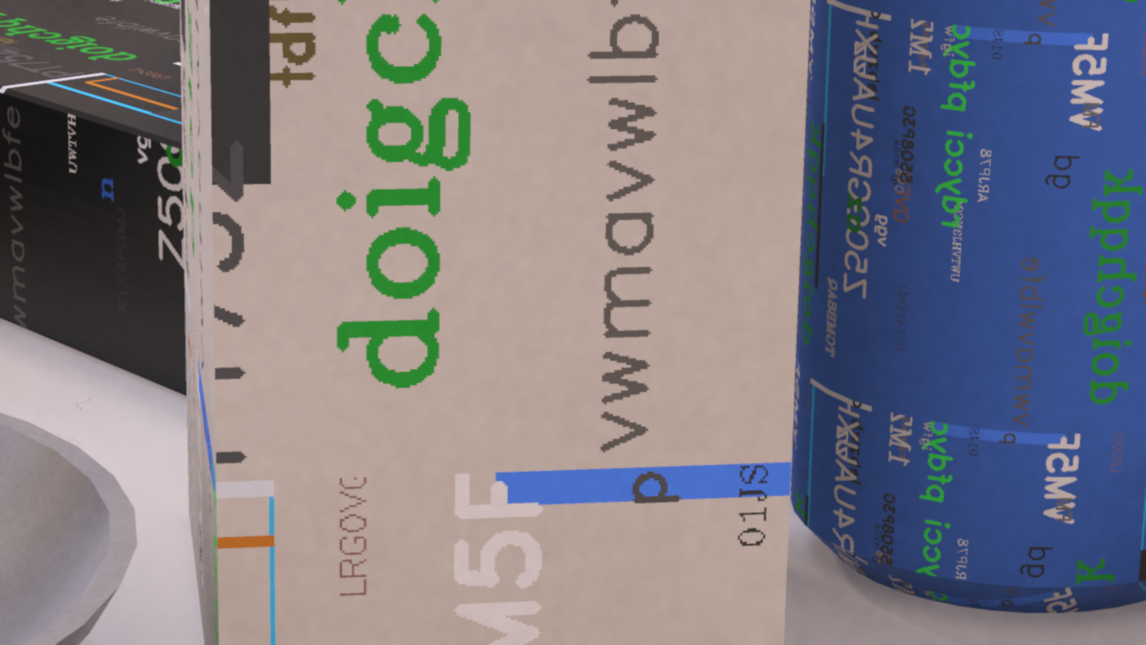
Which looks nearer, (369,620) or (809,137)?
(369,620)

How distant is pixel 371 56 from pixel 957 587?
123 millimetres

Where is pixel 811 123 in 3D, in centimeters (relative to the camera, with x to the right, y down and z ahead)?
(3.2, -2.7, 40.2)

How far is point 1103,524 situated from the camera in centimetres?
39.0

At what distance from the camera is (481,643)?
34.1cm

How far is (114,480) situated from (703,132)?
0.281ft

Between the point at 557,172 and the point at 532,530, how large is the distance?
0.04 meters

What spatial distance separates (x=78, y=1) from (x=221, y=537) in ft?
0.91

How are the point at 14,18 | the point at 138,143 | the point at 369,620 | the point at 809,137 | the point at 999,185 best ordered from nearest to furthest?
the point at 369,620, the point at 999,185, the point at 809,137, the point at 138,143, the point at 14,18

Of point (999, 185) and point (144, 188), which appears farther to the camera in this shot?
point (144, 188)

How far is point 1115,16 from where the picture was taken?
371 mm

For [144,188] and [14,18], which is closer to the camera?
[144,188]

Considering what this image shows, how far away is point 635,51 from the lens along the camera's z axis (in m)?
0.33

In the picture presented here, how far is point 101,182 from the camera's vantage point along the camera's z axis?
1.609ft

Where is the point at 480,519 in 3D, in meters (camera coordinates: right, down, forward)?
(-0.010, 0.022, 0.337)

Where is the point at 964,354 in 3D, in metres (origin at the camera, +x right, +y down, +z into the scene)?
(0.051, 0.004, 0.385)

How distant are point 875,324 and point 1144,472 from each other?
0.04 m

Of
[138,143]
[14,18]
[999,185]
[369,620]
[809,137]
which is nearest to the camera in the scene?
[369,620]

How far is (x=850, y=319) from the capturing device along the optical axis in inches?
15.59

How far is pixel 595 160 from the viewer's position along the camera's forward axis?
0.33 meters

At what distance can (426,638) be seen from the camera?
1.116 feet

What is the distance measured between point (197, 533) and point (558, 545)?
0.07 meters

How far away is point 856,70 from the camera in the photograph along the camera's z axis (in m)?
0.39
